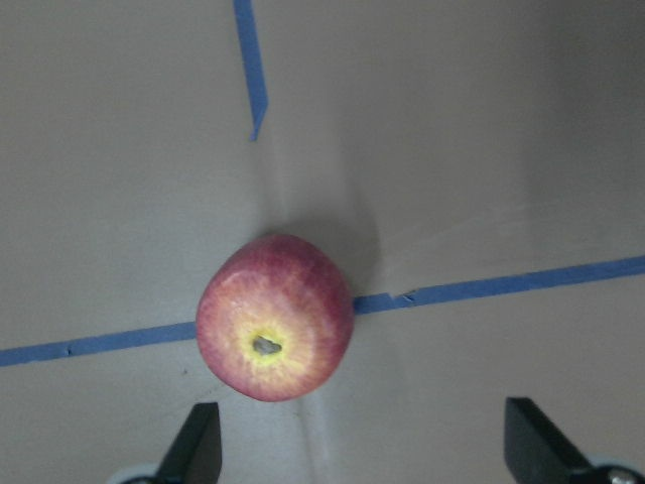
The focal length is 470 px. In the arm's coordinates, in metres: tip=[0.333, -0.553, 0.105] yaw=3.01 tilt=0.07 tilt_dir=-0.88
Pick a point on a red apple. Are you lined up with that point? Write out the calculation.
Red apple: pixel (276, 312)
Where the gripper would land: (356, 332)
Offset right in the image ≈ -0.034 m
Offset up in the image ≈ 0.026 m
Image right, in the arm's axes = (cos(yaw), sin(yaw)) = (cos(3.01), sin(3.01)) = (-0.991, 0.131)
Image up, in the arm's axes = (-sin(yaw), cos(yaw)) = (-0.131, -0.991)
Move = offset right × image right + offset up × image up = -0.034 × (-0.991, 0.131) + 0.026 × (-0.131, -0.991) = (0.030, -0.030) m
Goal = tip + move = (0.333, -0.553) + (0.030, -0.030) = (0.363, -0.583) m
Distance to move = √(0.030² + (-0.030)²) = 0.042 m
Lined up (within 0.02 m)? 0.042 ≥ 0.02, so no
